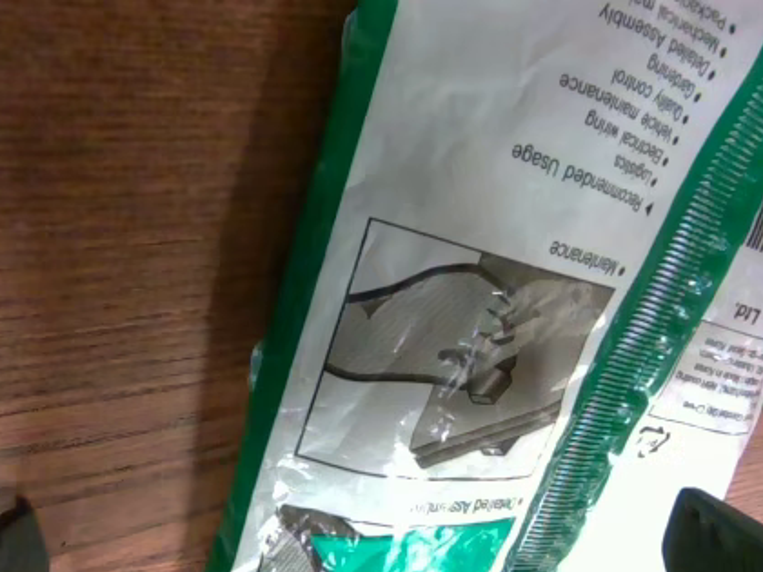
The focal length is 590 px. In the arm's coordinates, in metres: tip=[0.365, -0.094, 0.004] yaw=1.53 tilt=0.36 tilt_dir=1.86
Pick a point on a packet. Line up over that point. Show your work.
Packet: pixel (613, 169)
Going straight down, the gripper lands at: (325, 523)
Gap right in the picture ≈ 0.049 m
Gap up in the picture ≈ 0.057 m
Picture right, in the arm's axes = (cos(yaw), sin(yaw)) = (cos(1.53), sin(1.53)) = (0.041, 0.999)
Picture up, in the arm's axes = (-sin(yaw), cos(yaw)) = (-0.999, 0.041)
Move = gap right · picture right + gap up · picture up = 0.049 · (0.041, 0.999) + 0.057 · (-0.999, 0.041) = (-0.055, 0.051) m
New position = tip + move = (0.365, -0.094) + (-0.055, 0.051) = (0.310, -0.043) m
Length of the move = √((-0.055)² + 0.051²) = 0.075 m
Lined up before moving (within 0.02 m)? 0.075 ≥ 0.02, so no
